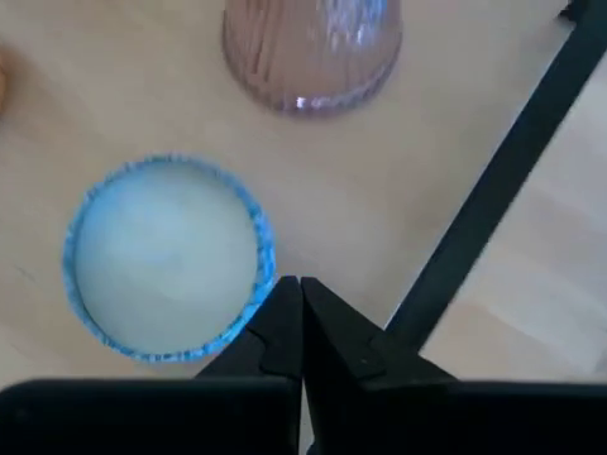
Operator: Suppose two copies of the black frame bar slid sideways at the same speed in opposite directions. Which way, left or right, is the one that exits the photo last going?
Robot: left
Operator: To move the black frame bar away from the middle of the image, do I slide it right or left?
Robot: right
